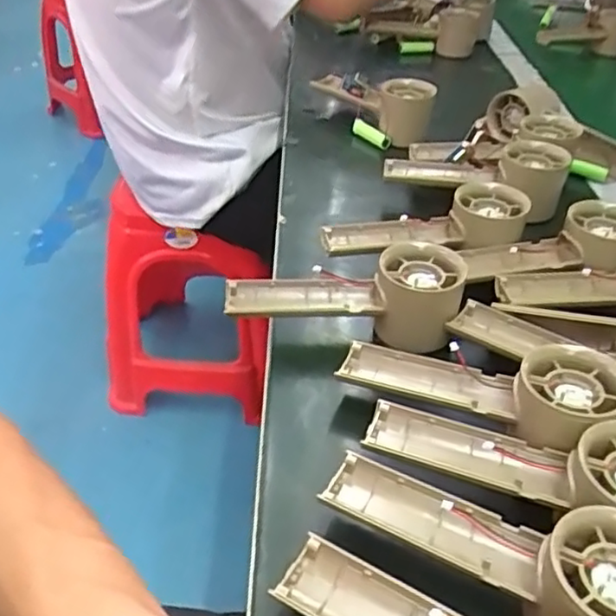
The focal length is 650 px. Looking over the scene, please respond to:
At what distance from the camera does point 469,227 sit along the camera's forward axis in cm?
49.8

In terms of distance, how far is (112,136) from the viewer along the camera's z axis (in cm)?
103.2

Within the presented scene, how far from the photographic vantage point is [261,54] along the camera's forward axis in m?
0.96

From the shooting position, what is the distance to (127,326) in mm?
1318

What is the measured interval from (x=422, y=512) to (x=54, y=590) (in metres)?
0.17

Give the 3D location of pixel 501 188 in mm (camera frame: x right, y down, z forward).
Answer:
(154, -96, 521)

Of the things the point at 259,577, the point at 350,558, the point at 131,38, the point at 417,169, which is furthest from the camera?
the point at 131,38

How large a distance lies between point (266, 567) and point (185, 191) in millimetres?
794

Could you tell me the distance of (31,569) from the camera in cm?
25.2

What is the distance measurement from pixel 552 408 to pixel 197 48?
898 millimetres

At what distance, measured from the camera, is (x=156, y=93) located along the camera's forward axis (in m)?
0.94

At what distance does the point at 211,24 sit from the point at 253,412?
776 mm

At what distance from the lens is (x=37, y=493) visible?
29.1 cm

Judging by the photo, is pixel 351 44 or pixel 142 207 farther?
pixel 142 207

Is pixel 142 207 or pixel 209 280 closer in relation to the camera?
pixel 142 207

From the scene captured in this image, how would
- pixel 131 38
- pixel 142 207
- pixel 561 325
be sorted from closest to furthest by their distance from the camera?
pixel 561 325, pixel 131 38, pixel 142 207

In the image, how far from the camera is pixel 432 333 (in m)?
0.43

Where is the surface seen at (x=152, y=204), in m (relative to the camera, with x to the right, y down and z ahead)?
(-0.257, -0.171, 1.081)

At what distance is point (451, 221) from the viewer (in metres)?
0.50

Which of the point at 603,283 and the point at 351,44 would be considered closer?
the point at 603,283

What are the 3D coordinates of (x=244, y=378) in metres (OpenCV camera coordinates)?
(-0.131, 0.146, 1.350)

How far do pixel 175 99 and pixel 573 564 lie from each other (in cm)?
84.3

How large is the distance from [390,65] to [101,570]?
0.95 m
